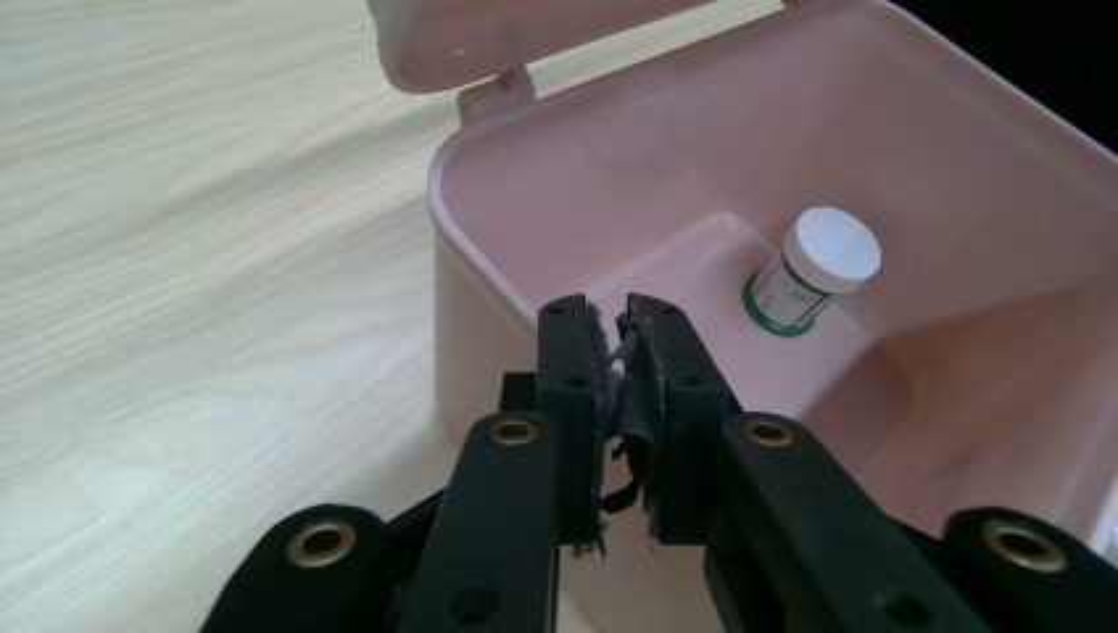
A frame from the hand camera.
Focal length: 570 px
[request] How much jaw opening does the white round cap require? Write numbers in words.
[reply] four centimetres
[request] What's nearer the camera in this picture, the lid at 452,43 or the white round cap?
[reply] the lid
